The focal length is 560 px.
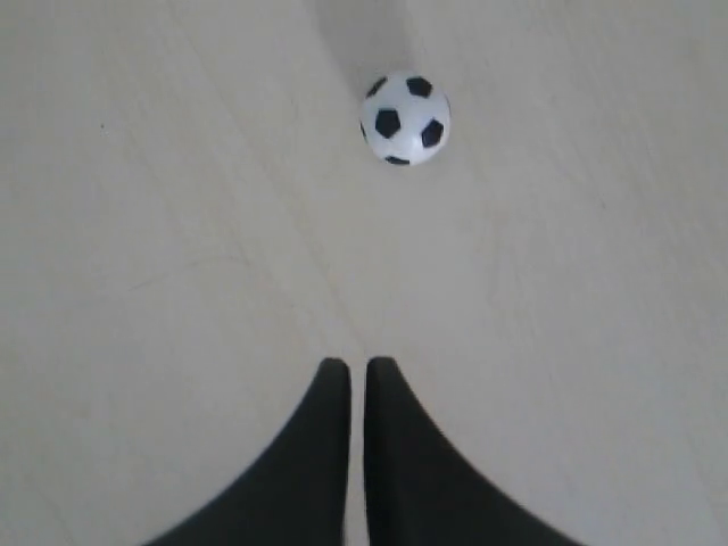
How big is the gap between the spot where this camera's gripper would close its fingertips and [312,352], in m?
0.128

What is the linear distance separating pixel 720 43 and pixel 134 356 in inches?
11.08

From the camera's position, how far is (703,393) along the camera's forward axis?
0.246 meters

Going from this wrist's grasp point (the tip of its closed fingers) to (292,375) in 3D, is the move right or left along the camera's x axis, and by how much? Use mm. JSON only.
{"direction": "left", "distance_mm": 30}

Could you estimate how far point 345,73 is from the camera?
0.775 feet

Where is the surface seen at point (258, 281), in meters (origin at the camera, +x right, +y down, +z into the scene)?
(-0.045, 0.014, 0.244)

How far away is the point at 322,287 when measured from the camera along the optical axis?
24.4 centimetres

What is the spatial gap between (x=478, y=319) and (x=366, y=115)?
99mm

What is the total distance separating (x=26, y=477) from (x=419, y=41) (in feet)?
0.842

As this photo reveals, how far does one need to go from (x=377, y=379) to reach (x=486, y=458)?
0.550 ft

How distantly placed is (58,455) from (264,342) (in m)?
0.105

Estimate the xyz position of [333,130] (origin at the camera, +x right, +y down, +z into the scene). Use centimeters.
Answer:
(-1.2, -5.1, 23.8)

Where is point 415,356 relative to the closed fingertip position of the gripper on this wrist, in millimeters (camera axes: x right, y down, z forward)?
(24, 15, 126)

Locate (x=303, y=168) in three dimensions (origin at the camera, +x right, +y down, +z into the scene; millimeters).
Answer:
(-25, -35, 240)

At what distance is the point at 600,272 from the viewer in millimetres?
242

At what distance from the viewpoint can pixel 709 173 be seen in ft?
0.782

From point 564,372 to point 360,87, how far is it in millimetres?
151

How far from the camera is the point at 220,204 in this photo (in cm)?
24.1

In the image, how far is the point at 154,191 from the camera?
241 mm

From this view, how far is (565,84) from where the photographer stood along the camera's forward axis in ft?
0.774

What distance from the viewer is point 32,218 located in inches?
9.57

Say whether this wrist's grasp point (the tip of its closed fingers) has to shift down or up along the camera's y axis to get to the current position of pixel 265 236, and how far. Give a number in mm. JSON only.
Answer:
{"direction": "up", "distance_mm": 38}
